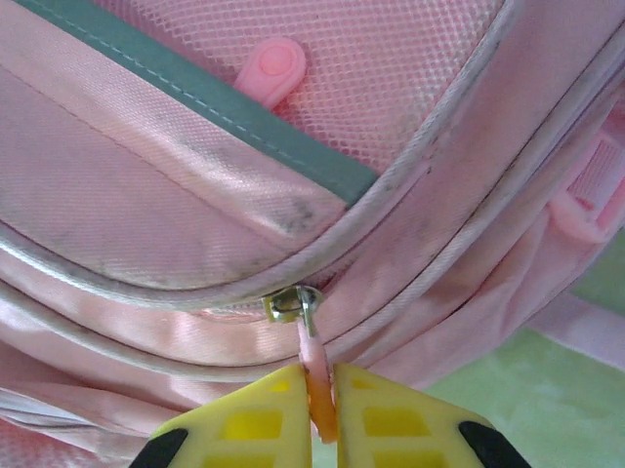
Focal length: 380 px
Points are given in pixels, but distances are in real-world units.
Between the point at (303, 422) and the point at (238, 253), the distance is 3.6 centimeters.
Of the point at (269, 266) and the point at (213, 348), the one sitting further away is the point at (213, 348).
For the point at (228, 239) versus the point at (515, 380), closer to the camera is the point at (228, 239).
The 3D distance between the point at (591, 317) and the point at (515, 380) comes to 5.0 centimeters.
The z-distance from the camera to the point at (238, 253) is 8.3 centimeters.
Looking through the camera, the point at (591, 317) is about 18.8 centimeters away.
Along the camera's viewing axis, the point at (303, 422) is 6.6 centimeters out.
